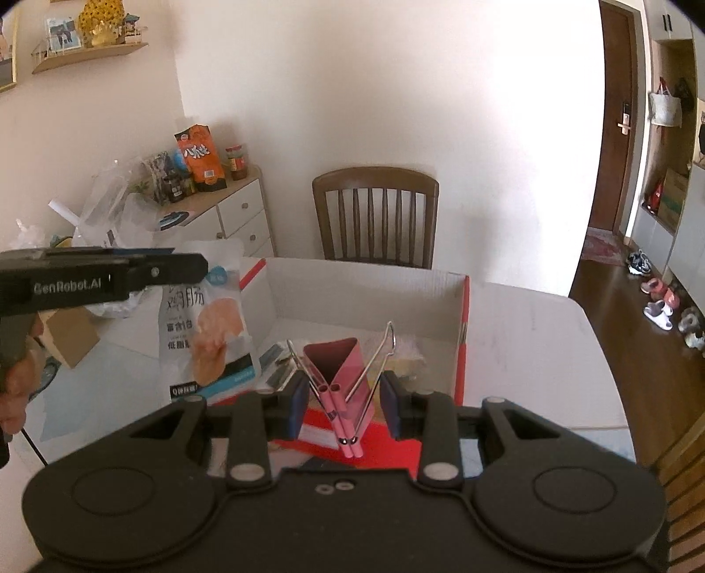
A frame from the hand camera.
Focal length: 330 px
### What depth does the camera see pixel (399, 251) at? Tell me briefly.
The camera is separated from pixel (399, 251) by 122.6 cm.

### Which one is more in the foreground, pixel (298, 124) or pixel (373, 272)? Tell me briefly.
Of pixel (298, 124) and pixel (373, 272), the camera is closer to pixel (373, 272).

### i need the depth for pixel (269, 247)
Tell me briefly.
In camera coordinates, pixel (269, 247) has a depth of 136.2 cm.

